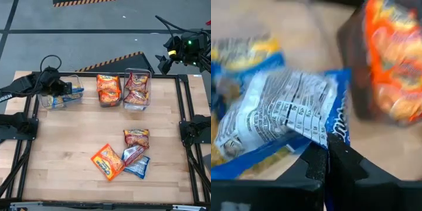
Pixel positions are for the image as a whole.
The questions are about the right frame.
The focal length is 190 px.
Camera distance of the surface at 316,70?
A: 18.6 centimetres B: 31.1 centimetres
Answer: B
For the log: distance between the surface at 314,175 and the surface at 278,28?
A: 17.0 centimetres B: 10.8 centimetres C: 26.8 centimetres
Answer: C
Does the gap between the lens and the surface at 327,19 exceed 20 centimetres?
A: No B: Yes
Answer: B
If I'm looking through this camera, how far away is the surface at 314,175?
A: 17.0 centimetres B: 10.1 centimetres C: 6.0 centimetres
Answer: C
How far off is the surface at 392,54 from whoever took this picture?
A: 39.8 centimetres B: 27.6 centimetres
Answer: B
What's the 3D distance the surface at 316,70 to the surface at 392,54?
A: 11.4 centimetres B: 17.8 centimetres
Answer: A
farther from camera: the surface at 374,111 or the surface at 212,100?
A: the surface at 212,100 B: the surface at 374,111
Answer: B
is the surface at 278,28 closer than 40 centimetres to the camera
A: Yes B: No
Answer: A
